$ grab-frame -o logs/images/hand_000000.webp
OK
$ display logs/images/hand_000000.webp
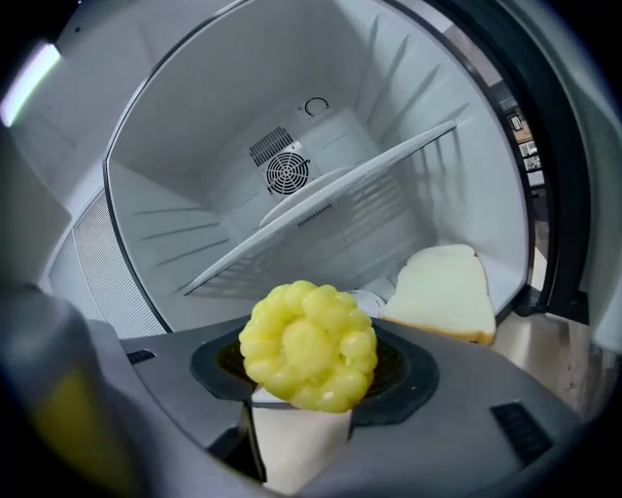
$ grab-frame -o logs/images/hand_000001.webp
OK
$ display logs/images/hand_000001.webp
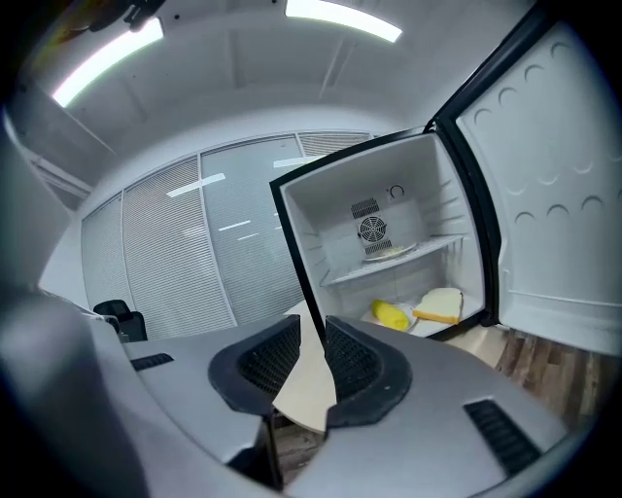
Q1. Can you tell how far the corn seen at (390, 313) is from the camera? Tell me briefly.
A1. Roughly 12.2 inches from the viewpoint.

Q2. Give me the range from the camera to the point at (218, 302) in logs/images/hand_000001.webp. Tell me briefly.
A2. About 44.0 inches.

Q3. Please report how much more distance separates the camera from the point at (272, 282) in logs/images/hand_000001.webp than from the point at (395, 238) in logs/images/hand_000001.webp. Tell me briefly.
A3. Around 31.7 inches deeper.

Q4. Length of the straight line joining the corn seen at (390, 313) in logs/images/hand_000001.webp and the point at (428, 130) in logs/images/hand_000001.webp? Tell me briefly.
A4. I get 16.8 inches.

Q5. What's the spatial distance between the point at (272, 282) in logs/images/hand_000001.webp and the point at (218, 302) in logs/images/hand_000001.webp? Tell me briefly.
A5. I get 20.8 inches.

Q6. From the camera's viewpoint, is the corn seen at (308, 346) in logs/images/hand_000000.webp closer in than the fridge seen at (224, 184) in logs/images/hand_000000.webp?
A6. Yes

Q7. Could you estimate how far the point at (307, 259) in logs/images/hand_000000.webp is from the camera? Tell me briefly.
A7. 11.6 inches, roughly.

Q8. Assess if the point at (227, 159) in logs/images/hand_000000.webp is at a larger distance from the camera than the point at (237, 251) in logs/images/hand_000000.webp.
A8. Yes

